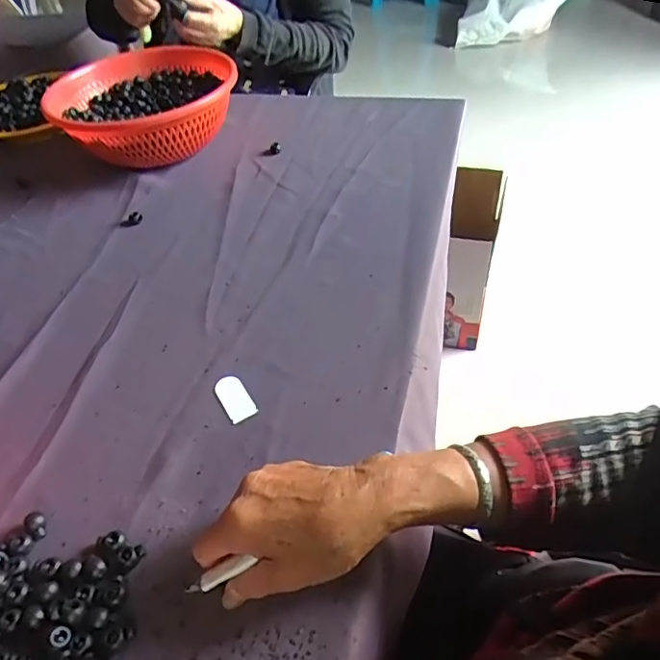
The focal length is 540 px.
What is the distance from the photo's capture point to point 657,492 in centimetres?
33.1

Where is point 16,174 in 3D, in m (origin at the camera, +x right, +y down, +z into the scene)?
(-0.421, -0.209, 0.723)

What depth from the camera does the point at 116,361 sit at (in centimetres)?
49.9

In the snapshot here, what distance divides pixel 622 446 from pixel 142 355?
0.400m

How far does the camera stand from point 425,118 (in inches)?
28.90

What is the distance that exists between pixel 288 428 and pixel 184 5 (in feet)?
1.970

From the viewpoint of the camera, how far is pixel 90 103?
73.5cm

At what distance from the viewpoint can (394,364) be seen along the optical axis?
48.1cm

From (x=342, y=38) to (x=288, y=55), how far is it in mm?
86

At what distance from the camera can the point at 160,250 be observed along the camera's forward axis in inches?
23.37

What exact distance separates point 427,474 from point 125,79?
700 millimetres

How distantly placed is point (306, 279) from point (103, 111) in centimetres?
42.0

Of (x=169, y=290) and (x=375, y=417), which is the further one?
(x=169, y=290)

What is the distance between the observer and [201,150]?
704mm

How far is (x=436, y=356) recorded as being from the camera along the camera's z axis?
19.72 inches

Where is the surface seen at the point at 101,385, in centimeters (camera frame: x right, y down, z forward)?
(-20.6, 5.0, 48.3)

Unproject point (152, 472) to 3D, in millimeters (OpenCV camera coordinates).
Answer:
(-138, 111, 418)

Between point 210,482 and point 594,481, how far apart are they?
27.0 cm

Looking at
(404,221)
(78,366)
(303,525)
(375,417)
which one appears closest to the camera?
(303,525)

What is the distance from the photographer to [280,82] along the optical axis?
0.914m

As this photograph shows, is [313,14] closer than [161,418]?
No

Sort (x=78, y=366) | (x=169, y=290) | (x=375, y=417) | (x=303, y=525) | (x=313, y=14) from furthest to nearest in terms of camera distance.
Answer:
1. (x=313, y=14)
2. (x=169, y=290)
3. (x=78, y=366)
4. (x=375, y=417)
5. (x=303, y=525)

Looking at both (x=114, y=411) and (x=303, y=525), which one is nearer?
(x=303, y=525)
